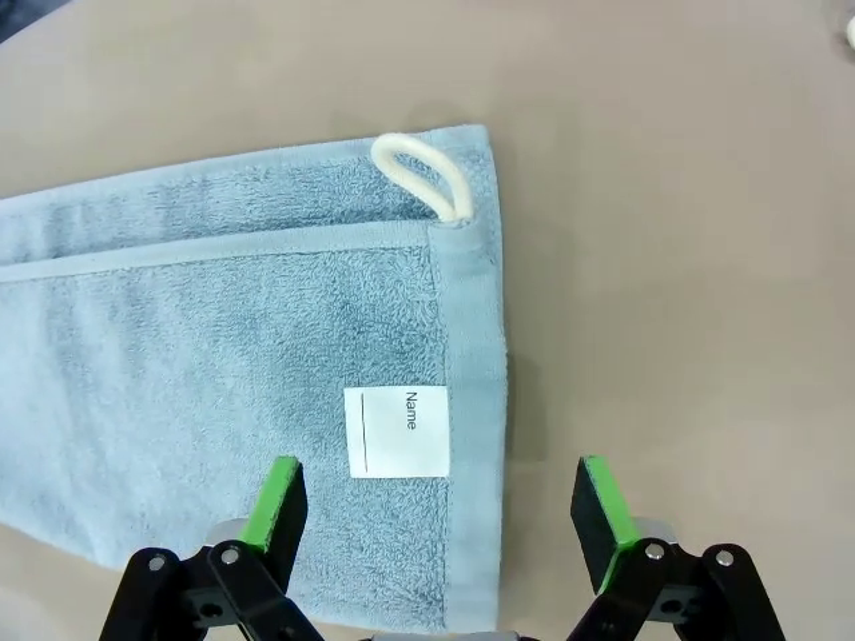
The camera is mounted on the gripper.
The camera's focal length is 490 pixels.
A gripper closing on the white name tag at (397, 432) needs an opening of about 0.036 m.
Measured from the camera, the white name tag at (397, 432) is 0.162 m away.
The actual distance between the towel at (241, 361) and the white name tag at (397, 432) is close to 0.062 m.
The camera's distance to the towel at (241, 361) comes out to 0.167 m.
